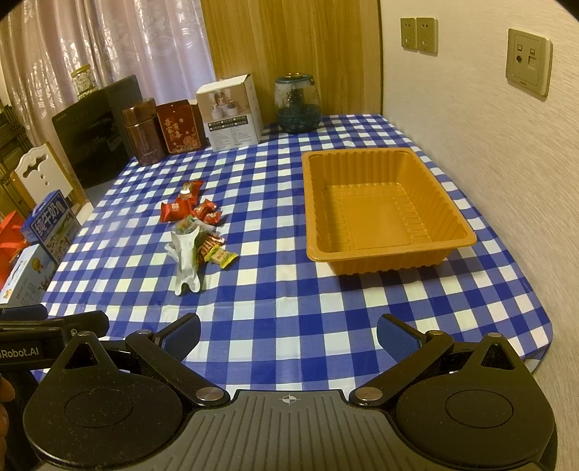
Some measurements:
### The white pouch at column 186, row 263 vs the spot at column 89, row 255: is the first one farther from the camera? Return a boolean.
False

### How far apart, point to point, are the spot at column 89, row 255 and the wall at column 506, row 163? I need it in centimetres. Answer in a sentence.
Between the spot at column 89, row 255 and the wall at column 506, row 163, the distance is 78.3 cm.

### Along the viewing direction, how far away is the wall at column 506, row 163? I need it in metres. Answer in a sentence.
From where the picture was taken, the wall at column 506, row 163 is about 0.302 m away.

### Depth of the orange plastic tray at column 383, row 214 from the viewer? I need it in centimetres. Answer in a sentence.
The orange plastic tray at column 383, row 214 is at a depth of 42.7 cm.

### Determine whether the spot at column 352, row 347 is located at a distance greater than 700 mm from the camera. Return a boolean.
False

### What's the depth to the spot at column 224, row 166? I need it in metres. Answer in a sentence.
The spot at column 224, row 166 lies at roughly 0.630 m from the camera.

